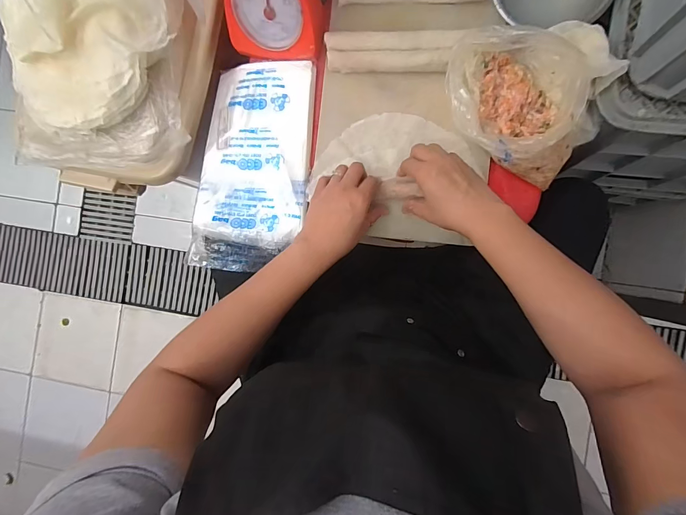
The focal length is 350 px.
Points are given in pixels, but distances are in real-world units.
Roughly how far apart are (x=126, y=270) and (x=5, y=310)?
0.55m

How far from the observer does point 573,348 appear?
339 mm

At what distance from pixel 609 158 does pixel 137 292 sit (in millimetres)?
1398

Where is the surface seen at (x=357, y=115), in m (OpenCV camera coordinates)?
(0.023, -0.226, 0.557)

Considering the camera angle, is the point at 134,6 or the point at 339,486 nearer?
the point at 339,486

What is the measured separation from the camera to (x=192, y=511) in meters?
0.20

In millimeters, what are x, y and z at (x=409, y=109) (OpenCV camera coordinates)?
(102, -231, 546)

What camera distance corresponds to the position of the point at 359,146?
545 mm

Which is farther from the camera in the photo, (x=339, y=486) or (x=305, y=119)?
(x=305, y=119)

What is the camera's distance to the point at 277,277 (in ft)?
1.37

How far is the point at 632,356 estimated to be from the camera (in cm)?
30.4

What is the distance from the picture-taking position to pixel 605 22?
0.49 meters

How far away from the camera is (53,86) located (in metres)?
0.53

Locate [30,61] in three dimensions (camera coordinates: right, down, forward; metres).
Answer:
(-0.457, -0.287, 0.515)

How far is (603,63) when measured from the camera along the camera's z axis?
1.433 ft

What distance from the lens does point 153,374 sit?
1.215 feet

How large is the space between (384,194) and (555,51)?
273 millimetres

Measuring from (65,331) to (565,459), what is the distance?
61.57 inches

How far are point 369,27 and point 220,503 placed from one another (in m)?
0.62

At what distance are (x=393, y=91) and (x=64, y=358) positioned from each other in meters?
1.45

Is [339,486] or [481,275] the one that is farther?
[481,275]
